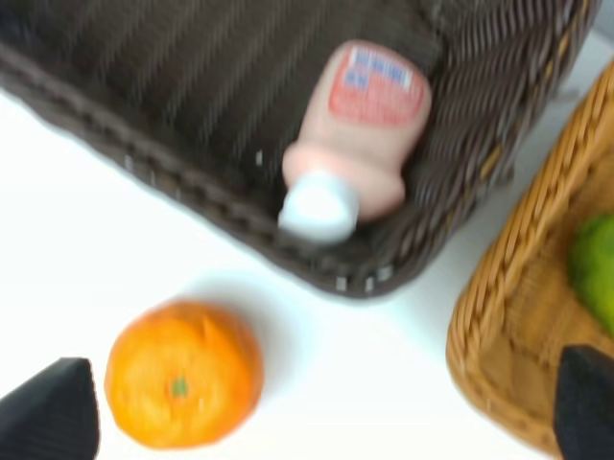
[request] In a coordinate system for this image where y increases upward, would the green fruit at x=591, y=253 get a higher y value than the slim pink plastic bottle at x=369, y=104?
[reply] no
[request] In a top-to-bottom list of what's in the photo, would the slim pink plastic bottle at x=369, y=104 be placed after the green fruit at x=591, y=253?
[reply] no
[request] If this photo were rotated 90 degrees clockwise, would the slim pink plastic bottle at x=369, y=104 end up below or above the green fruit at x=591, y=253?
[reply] above
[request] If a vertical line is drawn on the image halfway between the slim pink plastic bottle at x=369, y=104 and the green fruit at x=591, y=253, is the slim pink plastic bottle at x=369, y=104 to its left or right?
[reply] left
